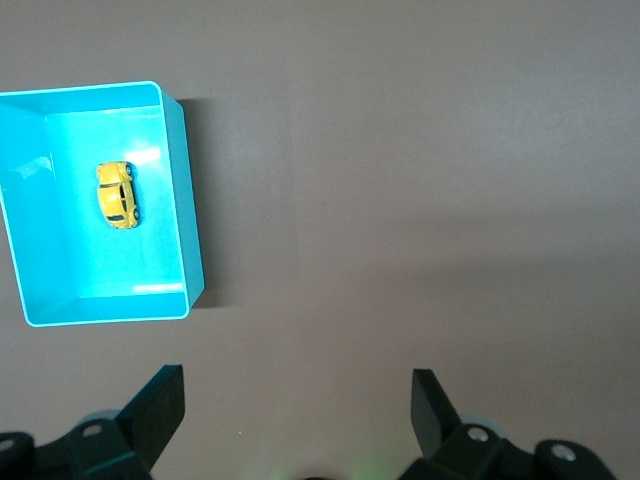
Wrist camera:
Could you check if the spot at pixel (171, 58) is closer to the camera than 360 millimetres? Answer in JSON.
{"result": false}
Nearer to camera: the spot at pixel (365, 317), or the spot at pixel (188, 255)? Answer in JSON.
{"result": "spot at pixel (188, 255)"}
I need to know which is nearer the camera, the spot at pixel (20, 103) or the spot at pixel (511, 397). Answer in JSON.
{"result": "spot at pixel (20, 103)"}
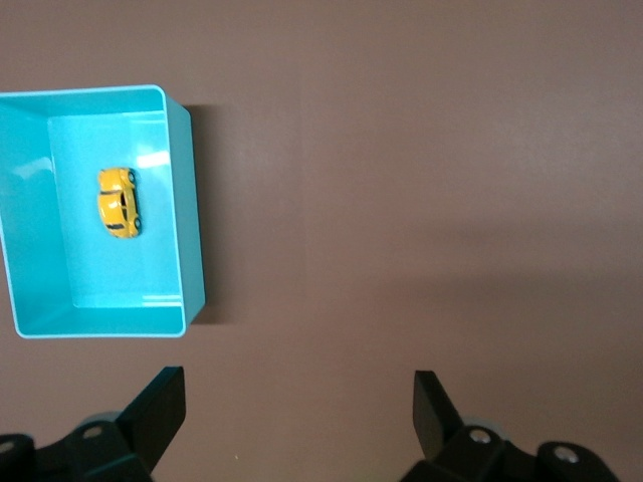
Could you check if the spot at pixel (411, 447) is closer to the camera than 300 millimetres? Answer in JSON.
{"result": false}
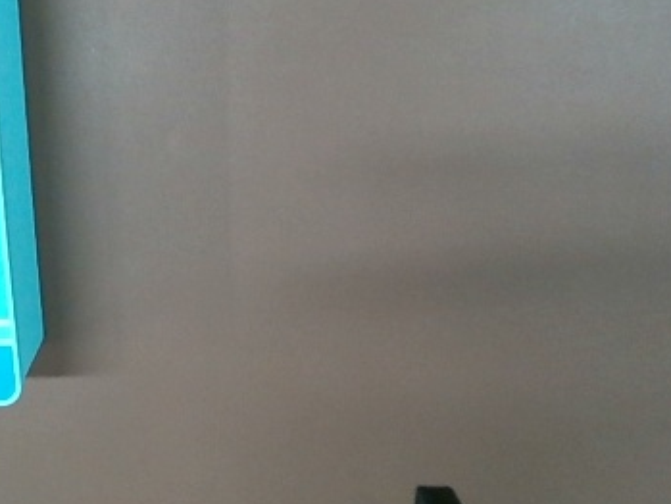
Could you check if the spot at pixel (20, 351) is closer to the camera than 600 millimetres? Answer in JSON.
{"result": true}
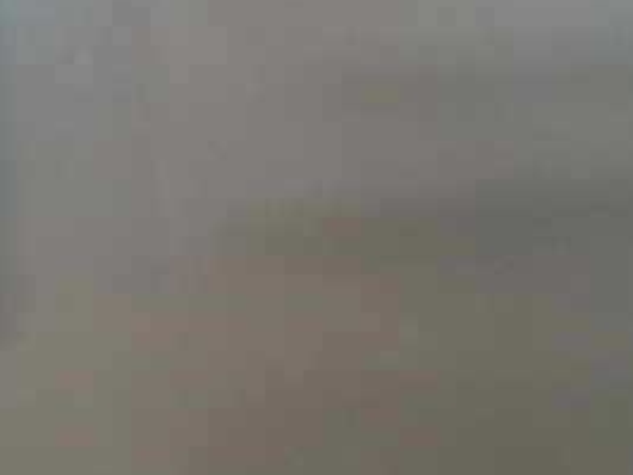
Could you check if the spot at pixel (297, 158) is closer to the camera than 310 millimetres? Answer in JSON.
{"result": false}
